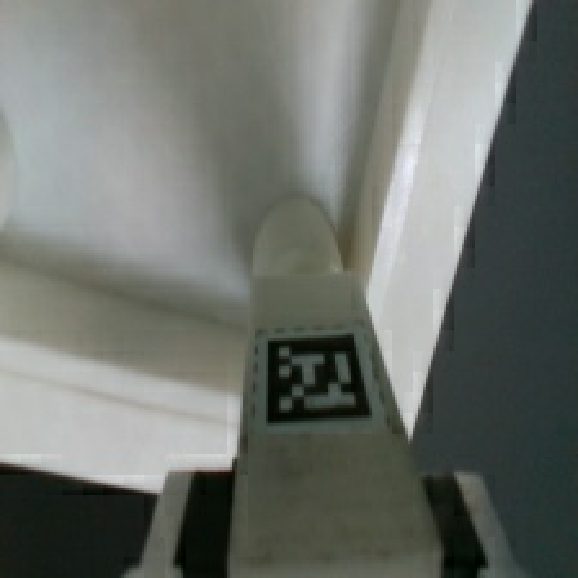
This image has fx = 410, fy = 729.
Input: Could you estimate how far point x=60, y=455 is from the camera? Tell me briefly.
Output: Along the camera's viewing axis, point x=60, y=455 is 14.7 centimeters out.
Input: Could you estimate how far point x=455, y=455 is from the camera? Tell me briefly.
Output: Along the camera's viewing axis, point x=455, y=455 is 18.9 centimeters out.
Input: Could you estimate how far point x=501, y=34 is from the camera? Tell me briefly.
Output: Along the camera's viewing axis, point x=501, y=34 is 10.9 centimeters out.
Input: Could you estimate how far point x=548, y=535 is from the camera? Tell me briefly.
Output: Along the camera's viewing axis, point x=548, y=535 is 20.7 centimeters out.
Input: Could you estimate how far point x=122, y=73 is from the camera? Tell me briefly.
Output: Along the camera's viewing axis, point x=122, y=73 is 13.4 centimeters out.
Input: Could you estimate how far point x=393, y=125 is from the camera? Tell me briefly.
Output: Along the camera's viewing axis, point x=393, y=125 is 12.4 centimeters out.
